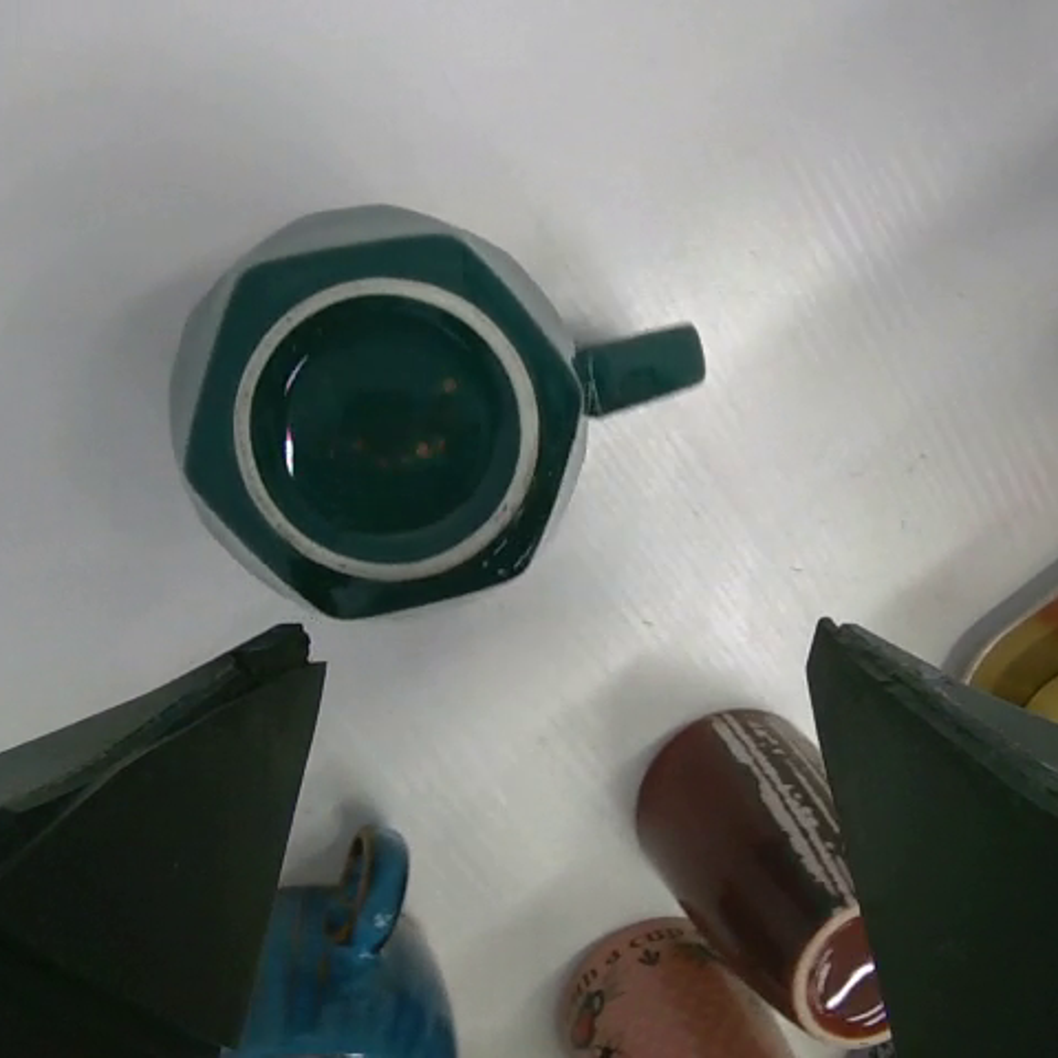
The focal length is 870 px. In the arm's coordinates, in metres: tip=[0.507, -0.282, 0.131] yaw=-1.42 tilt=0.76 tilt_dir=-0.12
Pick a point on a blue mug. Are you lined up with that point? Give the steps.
Blue mug: at (351, 979)
Spot straight below the gripper: (478, 543)
Gap right in the image ~ -0.040 m
Gap up in the image ~ -0.105 m
Image right, in the arm's axes = (cos(yaw), sin(yaw)) = (cos(-1.42), sin(-1.42)) = (0.150, -0.989)
Image up, in the arm's axes = (-sin(yaw), cos(yaw)) = (0.989, 0.150)
Move = gap right * image right + gap up * image up = -0.040 * (0.150, -0.989) + (-0.105) * (0.989, 0.150) = (-0.110, 0.024) m
Goal = tip + move = (0.507, -0.282) + (-0.110, 0.024) = (0.397, -0.258) m
Length of the move = sqrt((-0.110)**2 + 0.024**2) = 0.113 m
Lined up (within 0.02 m)? 0.113 >= 0.02, so no
